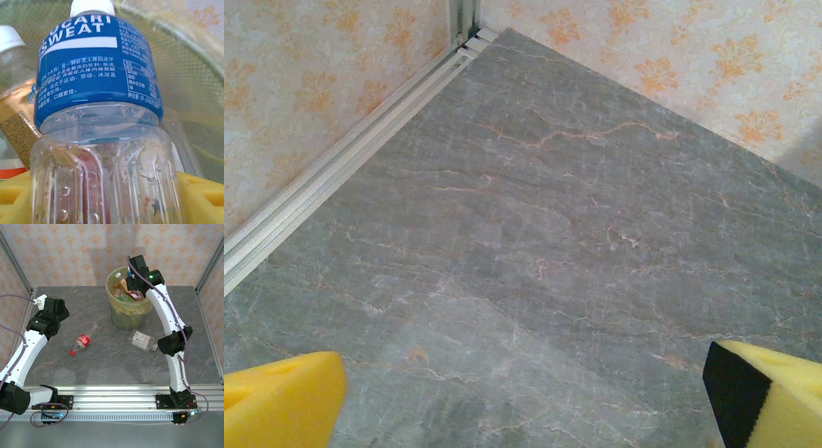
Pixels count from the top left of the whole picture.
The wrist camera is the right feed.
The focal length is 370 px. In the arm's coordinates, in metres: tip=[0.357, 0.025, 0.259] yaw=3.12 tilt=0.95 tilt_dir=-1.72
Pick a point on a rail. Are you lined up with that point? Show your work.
Rail: pixel (345, 159)
Spot straight below the gripper: (475, 399)
Offset right in the picture ≈ -0.158 m
Offset up in the picture ≈ 0.246 m
Picture right, in the arm's axes = (cos(yaw), sin(yaw)) = (cos(3.12), sin(3.12)) = (-1.000, 0.022)
Picture up, in the arm's axes = (-sin(yaw), cos(yaw)) = (-0.022, -1.000)
Move = offset right * picture right + offset up * picture up = -0.158 * (-1.000, 0.022) + 0.246 * (-0.022, -1.000) = (0.153, -0.249) m
Goal = tip + move = (0.357, 0.025) + (0.153, -0.249) = (0.510, -0.224) m
Length of the move = sqrt(0.153^2 + (-0.249)^2) = 0.292 m
Lined up (within 0.02 m)? 0.292 >= 0.02, so no
